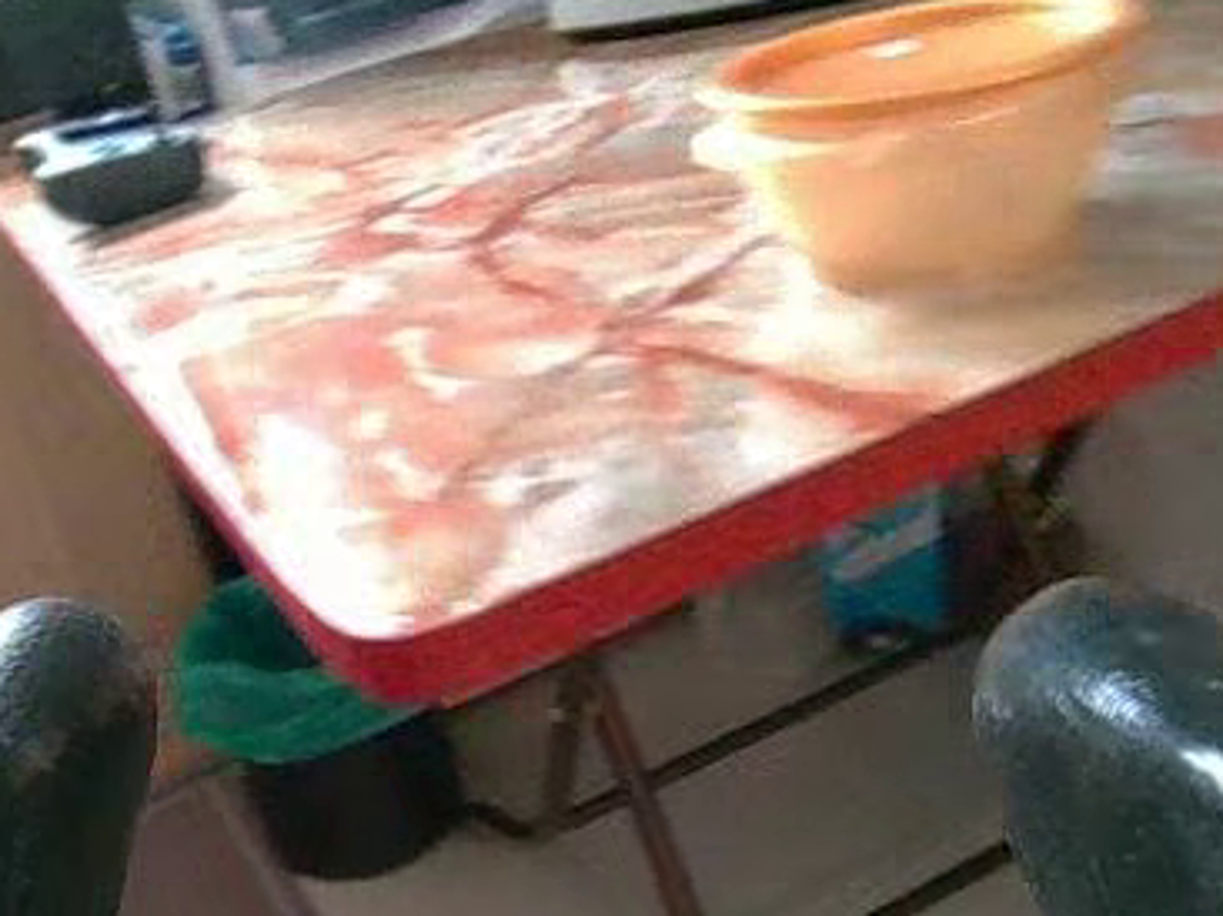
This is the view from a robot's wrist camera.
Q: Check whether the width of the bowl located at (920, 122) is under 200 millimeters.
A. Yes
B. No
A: A.
